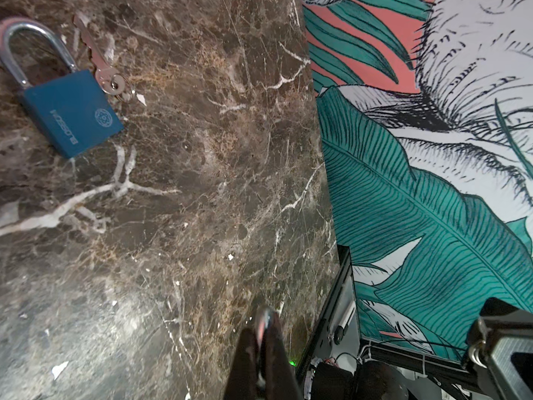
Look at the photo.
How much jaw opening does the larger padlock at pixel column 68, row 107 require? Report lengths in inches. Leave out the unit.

1.3

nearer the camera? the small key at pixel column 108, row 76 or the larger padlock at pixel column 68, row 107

larger padlock

